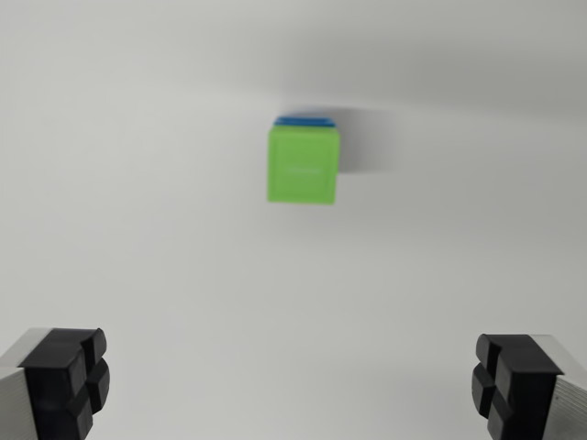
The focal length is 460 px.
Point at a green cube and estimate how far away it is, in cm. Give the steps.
Position in the image: (303, 151)
Endpoints: (269, 163), (338, 165)
Apparent size = sqrt((338 - 269)**2 + (165 - 163)**2) = 69 px
Real size ~ 5.3 cm
Depth = focal length * real size / apparent size = 460 * 5.3 / 69 = 35.3 cm
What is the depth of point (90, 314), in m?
0.51
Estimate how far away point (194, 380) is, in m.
0.53
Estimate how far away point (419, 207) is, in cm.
47.2
